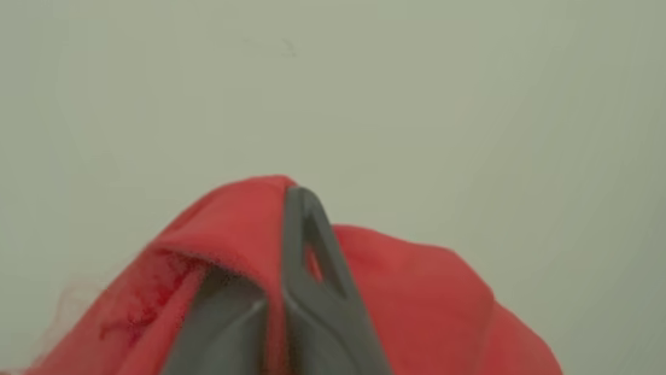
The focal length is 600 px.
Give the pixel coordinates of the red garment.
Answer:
(445, 363)

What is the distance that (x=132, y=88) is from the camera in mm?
451

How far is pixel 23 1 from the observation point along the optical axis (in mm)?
410

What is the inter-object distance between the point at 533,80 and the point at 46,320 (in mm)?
491

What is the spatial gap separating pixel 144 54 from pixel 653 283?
2.039 ft

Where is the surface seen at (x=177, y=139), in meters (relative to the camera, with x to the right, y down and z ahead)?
(-0.125, -0.040, 0.472)

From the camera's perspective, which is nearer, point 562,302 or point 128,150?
point 128,150

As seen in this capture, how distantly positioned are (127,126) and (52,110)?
0.182 ft

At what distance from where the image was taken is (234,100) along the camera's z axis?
483 millimetres

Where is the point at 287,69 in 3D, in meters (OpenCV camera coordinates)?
(-0.037, -0.100, 0.493)

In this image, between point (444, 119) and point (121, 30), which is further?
point (444, 119)

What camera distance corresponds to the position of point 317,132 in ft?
1.689

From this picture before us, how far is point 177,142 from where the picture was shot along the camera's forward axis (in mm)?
473

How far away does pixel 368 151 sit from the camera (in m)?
0.537

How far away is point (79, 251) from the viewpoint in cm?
46.0

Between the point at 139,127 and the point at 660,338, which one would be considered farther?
the point at 660,338

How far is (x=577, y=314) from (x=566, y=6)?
1.099 ft

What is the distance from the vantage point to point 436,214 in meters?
0.576
